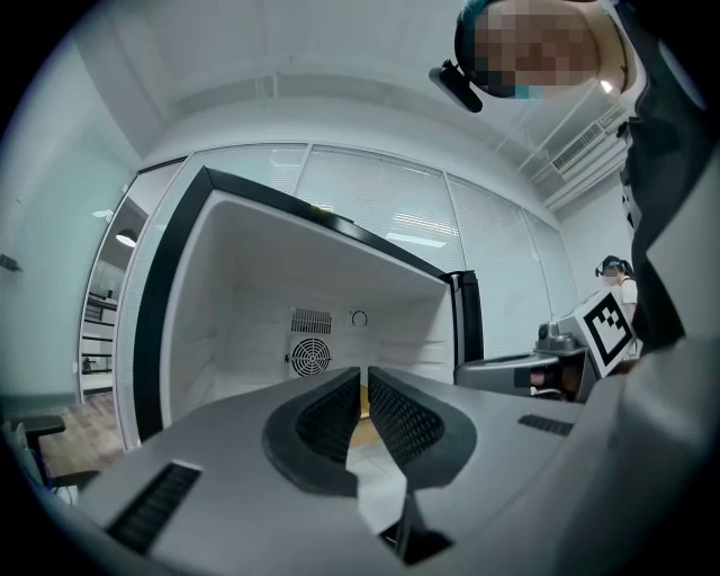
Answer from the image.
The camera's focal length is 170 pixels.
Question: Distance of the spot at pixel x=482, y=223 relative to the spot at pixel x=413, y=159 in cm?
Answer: 74.3 cm

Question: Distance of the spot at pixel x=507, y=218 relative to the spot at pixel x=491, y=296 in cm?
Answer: 92.5 cm

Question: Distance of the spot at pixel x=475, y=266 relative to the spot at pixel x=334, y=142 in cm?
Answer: 134.1 cm

